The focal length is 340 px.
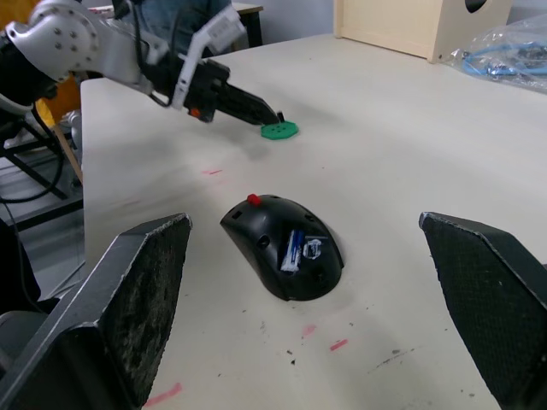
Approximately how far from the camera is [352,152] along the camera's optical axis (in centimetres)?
36.6

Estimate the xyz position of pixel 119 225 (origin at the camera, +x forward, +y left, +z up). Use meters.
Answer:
(0.303, 0.139, -0.023)

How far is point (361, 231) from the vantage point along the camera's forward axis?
264 mm

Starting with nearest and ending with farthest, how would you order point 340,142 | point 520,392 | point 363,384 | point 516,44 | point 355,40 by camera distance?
point 520,392 < point 363,384 < point 340,142 < point 516,44 < point 355,40

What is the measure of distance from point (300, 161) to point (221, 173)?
0.279 feet

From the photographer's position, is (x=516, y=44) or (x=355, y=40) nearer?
(x=516, y=44)

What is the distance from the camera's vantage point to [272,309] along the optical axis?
0.703ft

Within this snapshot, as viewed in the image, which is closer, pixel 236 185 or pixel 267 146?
pixel 236 185

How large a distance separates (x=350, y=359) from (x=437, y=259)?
0.113m

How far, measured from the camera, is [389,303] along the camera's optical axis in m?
0.209

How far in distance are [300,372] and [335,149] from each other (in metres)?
0.251

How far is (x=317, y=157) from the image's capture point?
0.362m

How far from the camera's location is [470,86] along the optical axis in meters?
0.497

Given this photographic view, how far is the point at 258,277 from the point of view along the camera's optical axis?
237 mm

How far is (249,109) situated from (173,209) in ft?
0.496

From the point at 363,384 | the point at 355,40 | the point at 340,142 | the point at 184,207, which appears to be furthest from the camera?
the point at 355,40

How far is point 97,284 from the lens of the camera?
6.1 centimetres

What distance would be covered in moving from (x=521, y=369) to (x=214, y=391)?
15.4 centimetres

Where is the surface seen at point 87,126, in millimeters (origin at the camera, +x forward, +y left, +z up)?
(502, 279, 111)

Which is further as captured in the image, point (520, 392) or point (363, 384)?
point (363, 384)

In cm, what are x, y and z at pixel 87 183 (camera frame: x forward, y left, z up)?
(36.6, 20.3, 1.8)

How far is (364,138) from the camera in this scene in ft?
1.277

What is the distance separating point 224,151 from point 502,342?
1.150 ft
